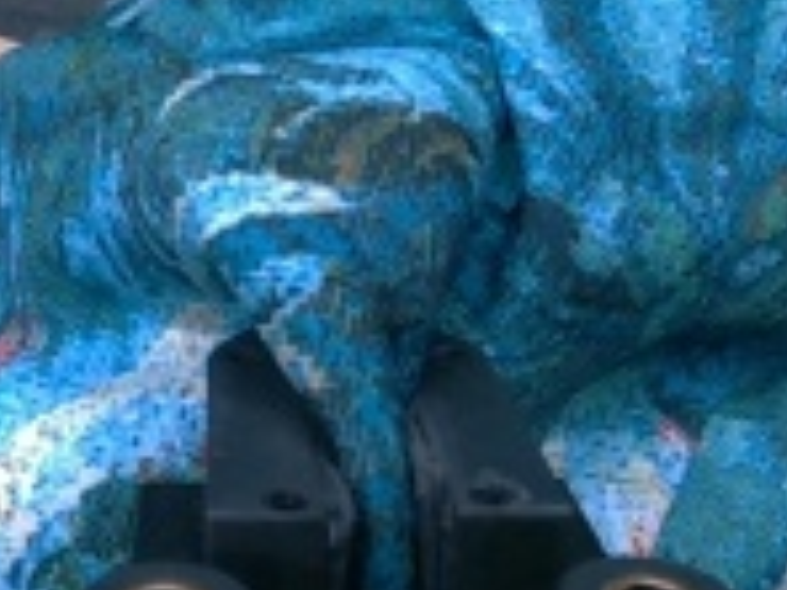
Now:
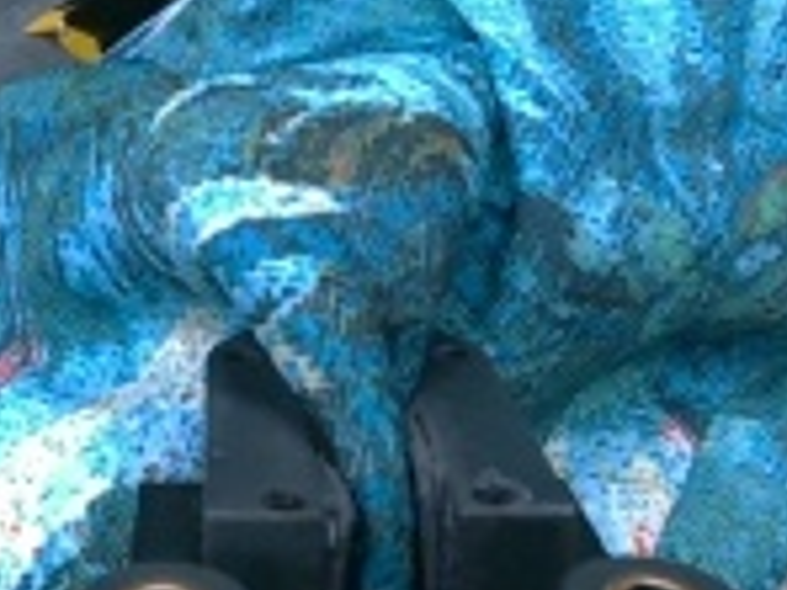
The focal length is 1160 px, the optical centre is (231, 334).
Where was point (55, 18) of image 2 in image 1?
out of view
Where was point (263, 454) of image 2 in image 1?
on the gripper
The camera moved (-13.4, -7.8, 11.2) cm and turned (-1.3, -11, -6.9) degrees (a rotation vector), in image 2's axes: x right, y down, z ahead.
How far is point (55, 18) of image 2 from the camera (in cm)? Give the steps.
In image 1: out of view, so can't triangulate
Estimated depth ≈ 159.4 cm
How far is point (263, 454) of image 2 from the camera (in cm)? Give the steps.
In image 1: it moves with the camera, so can't triangulate
Estimated depth ≈ 8.0 cm
